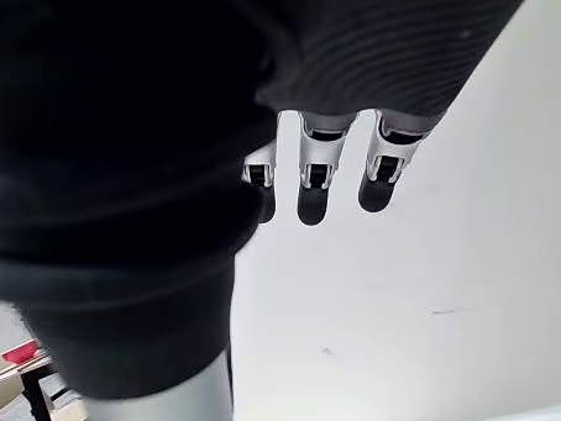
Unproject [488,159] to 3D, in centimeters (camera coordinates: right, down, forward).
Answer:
(28.5, -6.7, 54.4)

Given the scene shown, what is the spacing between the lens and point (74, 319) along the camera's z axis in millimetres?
57

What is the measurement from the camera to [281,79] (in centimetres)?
7.4

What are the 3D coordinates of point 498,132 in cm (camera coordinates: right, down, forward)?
(29.4, -10.3, 54.0)

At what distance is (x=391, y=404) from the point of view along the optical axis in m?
0.579

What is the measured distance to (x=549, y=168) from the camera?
53.1 cm

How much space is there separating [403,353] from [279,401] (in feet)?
0.729

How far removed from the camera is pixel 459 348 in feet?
1.833

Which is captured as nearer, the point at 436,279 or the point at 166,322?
the point at 166,322

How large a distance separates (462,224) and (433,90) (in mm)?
520

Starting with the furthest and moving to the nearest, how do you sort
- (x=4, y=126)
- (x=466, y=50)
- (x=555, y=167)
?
(x=555, y=167)
(x=466, y=50)
(x=4, y=126)

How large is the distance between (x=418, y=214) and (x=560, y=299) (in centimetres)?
22.2

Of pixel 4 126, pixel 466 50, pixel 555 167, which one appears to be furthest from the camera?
pixel 555 167

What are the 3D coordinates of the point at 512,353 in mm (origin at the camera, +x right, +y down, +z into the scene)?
(335, 209, 543)

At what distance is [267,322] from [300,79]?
0.576m

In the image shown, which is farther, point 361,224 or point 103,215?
point 361,224

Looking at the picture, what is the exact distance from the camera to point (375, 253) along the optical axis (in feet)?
1.904

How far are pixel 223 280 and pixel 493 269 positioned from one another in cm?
57.7

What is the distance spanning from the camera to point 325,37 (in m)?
0.069

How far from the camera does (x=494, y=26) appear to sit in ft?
0.253

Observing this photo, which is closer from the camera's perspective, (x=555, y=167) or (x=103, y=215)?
(x=103, y=215)

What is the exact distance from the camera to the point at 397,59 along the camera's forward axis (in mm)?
76

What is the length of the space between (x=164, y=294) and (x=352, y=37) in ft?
0.180
